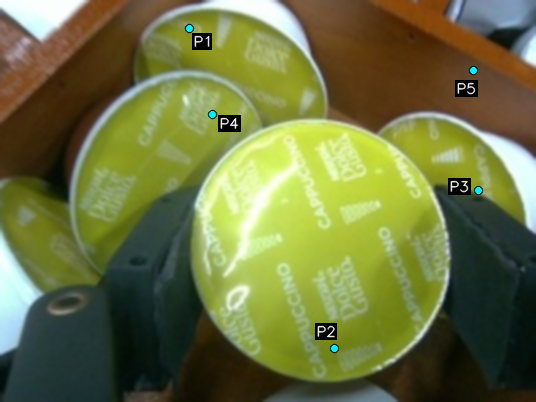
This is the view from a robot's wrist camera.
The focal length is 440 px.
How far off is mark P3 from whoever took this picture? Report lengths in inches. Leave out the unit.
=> 3.4
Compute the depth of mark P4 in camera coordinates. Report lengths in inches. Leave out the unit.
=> 4.1
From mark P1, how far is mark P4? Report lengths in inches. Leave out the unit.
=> 0.9
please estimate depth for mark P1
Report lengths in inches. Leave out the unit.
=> 4.2
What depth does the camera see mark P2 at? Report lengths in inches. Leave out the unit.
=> 3.1
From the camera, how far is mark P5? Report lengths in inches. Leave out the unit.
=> 4.3
